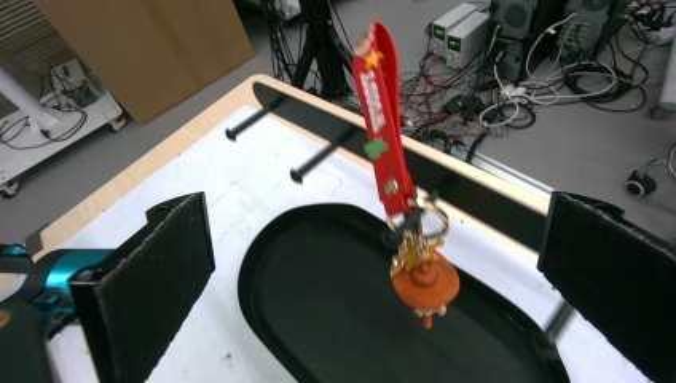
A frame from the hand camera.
Depth reading at the point at x=219, y=93? Report lengths in centimetres. Roughly is fine.
~180 cm
Can you see the black oval tray? Yes or no?
yes
By what amount is the point at x=203, y=96 deeper than the orange charm @ x=423, y=283? Report lengths in centimetres. Roughly is fine. (Use "absent" if it's out of view.)
~162 cm
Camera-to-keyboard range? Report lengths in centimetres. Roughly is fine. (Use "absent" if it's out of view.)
absent
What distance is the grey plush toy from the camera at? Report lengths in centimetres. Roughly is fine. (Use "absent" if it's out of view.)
absent
the depth at the point at x=576, y=107? Report lengths in centimetres. Roughly is fine.
~122 cm
depth from camera for the black rack @ x=466, y=187
Report lengths in centimetres. Roughly is fine. (Use "absent" if it's out of view.)
~15 cm
Nearer to camera: the red strap keychain, or the point at x=50, y=77? (Use "absent" if it's out of view.)
the red strap keychain
